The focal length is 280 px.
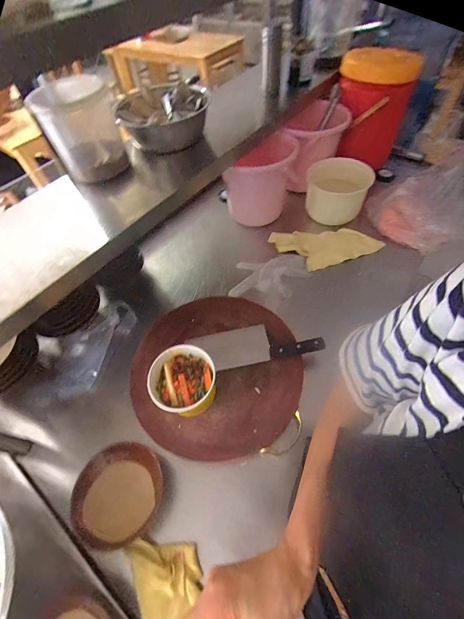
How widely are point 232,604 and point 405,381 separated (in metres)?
0.23

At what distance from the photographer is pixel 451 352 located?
0.18 m

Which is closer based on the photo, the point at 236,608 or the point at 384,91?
the point at 236,608

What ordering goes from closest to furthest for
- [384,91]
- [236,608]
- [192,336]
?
[236,608], [192,336], [384,91]

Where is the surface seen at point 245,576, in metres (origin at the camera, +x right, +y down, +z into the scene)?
(0.012, 0.233, 0.249)

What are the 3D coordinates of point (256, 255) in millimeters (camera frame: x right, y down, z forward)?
(88, -195, 1032)

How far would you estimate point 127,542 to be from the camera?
49.1 cm

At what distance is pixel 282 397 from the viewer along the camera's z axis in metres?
0.60

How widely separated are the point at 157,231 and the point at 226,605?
904 millimetres

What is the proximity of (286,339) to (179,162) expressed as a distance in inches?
21.97

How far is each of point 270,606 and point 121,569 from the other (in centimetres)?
42.2

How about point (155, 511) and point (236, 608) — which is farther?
point (155, 511)

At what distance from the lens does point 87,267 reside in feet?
2.59

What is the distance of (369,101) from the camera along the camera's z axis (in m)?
1.06

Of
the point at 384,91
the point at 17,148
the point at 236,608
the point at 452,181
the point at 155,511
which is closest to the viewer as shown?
the point at 236,608

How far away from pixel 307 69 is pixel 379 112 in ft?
2.00

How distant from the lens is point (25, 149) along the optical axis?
1.77 meters

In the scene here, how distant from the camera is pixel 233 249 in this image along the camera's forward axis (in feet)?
3.41

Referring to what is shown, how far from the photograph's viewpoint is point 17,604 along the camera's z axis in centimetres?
51.3

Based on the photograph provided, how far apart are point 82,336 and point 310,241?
0.73 metres

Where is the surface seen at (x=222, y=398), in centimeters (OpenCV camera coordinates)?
(-2.1, 18.9, 60.6)

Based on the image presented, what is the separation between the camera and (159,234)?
3.102ft
